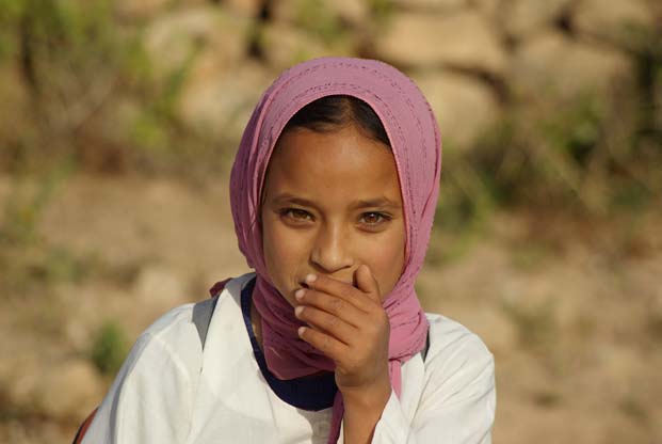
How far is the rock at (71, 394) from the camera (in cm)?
382.0
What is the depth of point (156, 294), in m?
4.719
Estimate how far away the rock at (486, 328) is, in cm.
473.8
